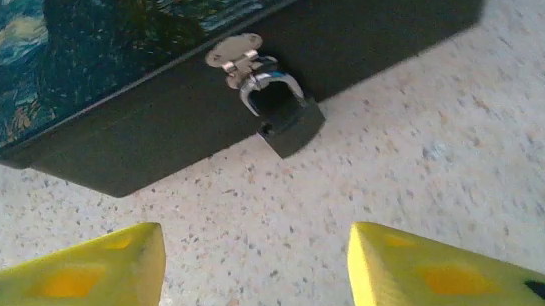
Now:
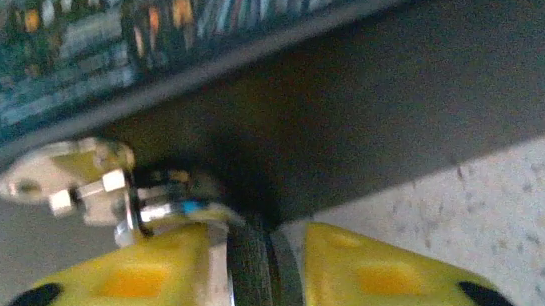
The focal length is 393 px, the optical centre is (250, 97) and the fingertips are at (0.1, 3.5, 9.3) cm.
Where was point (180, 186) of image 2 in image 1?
[272, 63]
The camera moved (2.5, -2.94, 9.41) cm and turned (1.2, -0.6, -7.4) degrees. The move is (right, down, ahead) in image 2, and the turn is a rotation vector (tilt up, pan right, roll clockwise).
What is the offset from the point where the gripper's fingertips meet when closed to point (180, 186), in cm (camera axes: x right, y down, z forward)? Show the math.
In image 1: (272, 63)
Lens distortion: small
With the camera's turn undone = (272, 63) rotated by (-1.2, 0.6, 7.4) degrees = (280, 75)
Disparity in y = 75 - 186 = -111 px
Pixels from centre = 75 - 97 = -22 px
Depth = (focal length · move down - pixels from centre · move ahead) / disparity = (393 · (-2.94) - (-22) · 9.41) / (-111) = (-1155.42 - (-207.02)) / (-111) = -948.4 / (-111) = 8.5 cm
Right of the camera = (x - centre x) · depth / focal length = (180 - 250) · 8.5 / 393 = -1.5 cm
Down from the camera = (y - centre y) · depth / focal length = (186 - 97) · 8.5 / 393 = 1.9 cm
Offset = (right, down, depth) - fingertips = (-1.5, 1.9, 8.5) - (0.1, 3.5, 9.3) = (-1.6, -1.6, -0.8) cm
Would the fingertips close on that exact spot? maybe
